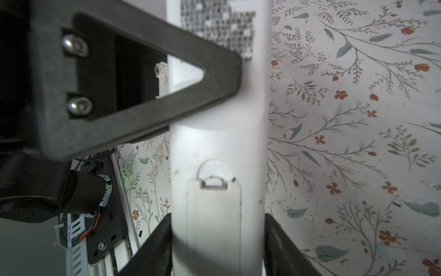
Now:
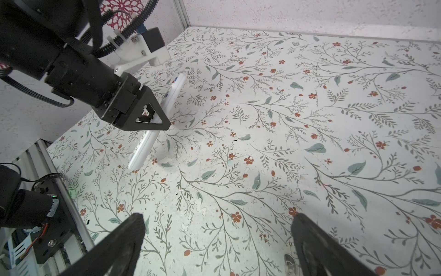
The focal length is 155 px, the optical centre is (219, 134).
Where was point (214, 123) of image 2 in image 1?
[343, 147]
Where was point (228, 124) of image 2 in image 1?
[377, 160]
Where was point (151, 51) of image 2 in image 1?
moved
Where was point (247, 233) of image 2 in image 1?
out of view
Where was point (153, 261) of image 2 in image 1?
out of view
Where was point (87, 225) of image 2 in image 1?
[139, 238]
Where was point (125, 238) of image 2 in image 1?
on the gripper
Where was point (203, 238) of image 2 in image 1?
out of view
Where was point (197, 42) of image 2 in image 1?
out of view
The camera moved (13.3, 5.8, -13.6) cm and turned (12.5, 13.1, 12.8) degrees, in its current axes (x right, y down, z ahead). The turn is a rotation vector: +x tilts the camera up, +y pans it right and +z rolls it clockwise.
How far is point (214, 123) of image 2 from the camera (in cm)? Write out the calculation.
Match in image 1: (343, 147)
Lens distortion: small
Without the rotation = (343, 147) rotated by (-12.5, -13.1, -12.8) degrees = (299, 156)
Disparity in x = 299 − 214 = 85 px
Pixels from centre = 299 − 219 = 80 px
Depth = (focal length × move right − pixels from centre × move ahead) ÷ disparity = (155 × 13.3 − 80 × (-13.6)) ÷ 85 = (2061.5 − (-1088)) ÷ 85 = 3149.5 ÷ 85 = 37.1 cm
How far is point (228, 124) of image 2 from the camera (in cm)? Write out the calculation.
Match in image 1: (377, 160)
Lens distortion: small
Without the rotation = (377, 160) rotated by (-12.5, -13.1, -12.8) degrees = (326, 161)
Disparity in x = 326 − 228 = 98 px
Pixels from centre = 326 − 219 = 107 px
Depth = (focal length × move right − pixels from centre × move ahead) ÷ disparity = (155 × 13.3 − 107 × (-13.6)) ÷ 98 = (2061.5 − (-1455.2)) ÷ 98 = 3516.7 ÷ 98 = 35.9 cm
